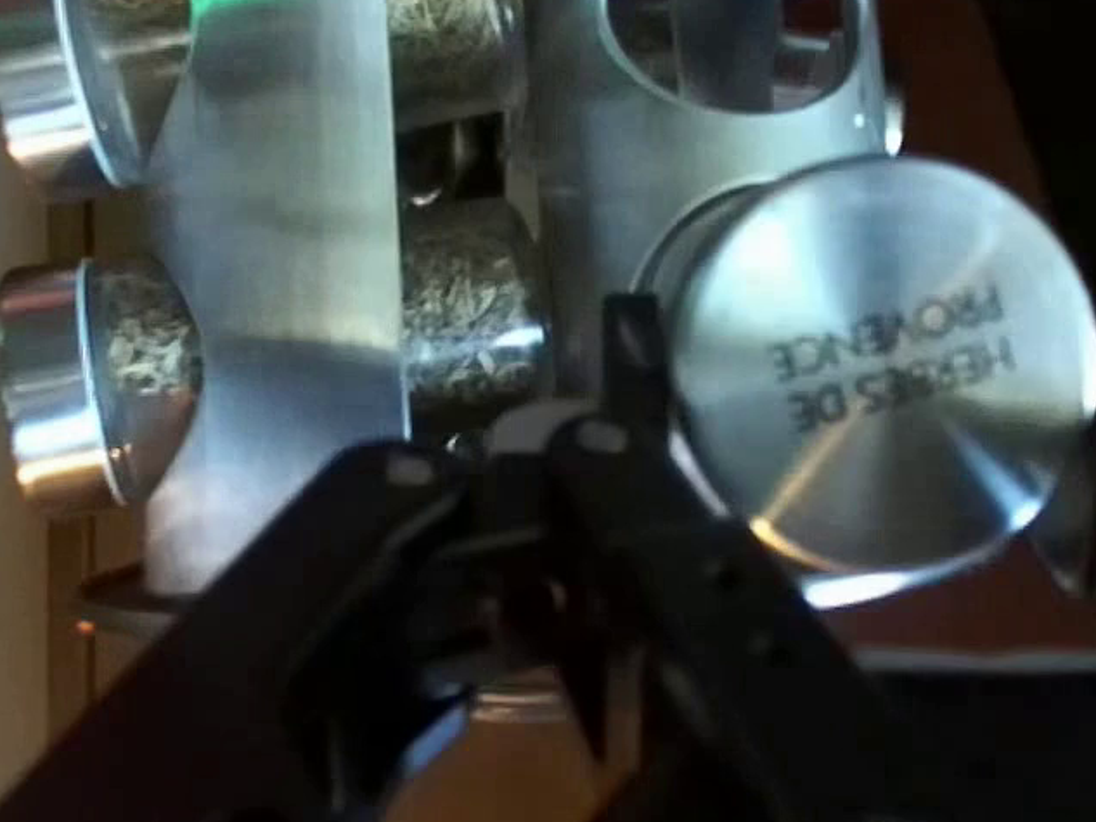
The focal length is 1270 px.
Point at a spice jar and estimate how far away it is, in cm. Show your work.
Location: (889, 378)
Endpoints: (812, 167), (960, 568)
Apparent span = sqrt((960 - 812)^2 + (568 - 167)^2) = 427 px
True span ≈ 4.7 cm
Depth = focal length * true span / apparent span = 1270 * 4.7 / 427 = 14.0 cm
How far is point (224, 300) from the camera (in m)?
0.196
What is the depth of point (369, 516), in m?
0.110
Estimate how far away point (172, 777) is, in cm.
8.2
